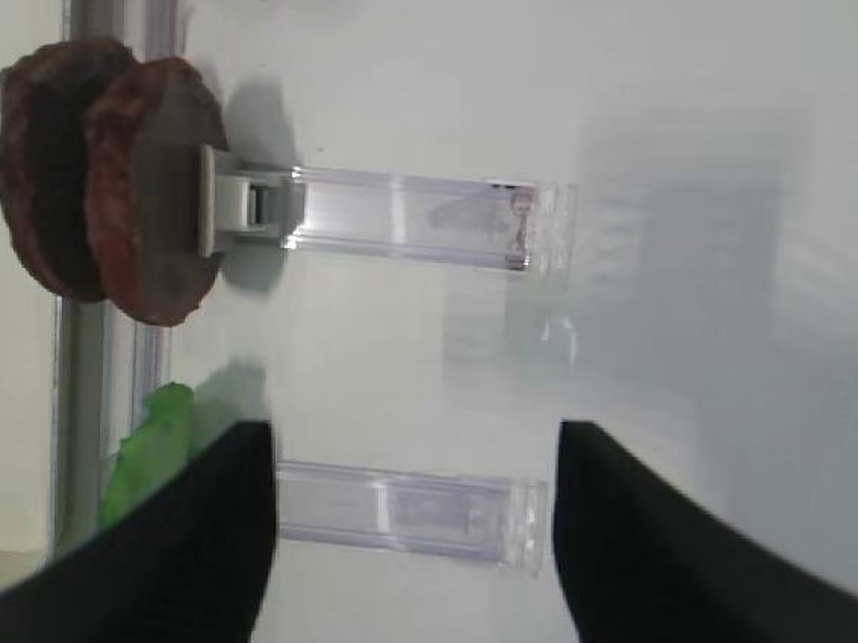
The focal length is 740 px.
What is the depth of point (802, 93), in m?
0.284
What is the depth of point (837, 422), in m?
0.299
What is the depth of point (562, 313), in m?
0.302
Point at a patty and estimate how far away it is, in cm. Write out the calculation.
Location: (56, 82)
Opposite edges: (38, 280), (71, 40)
Size in the image = sqrt((71 - 38)^2 + (280 - 40)^2) = 242 px
Actual size: about 7.6 cm
Depth = focal length * actual size / size in the image = 740 * 7.6 / 242 = 23.2 cm
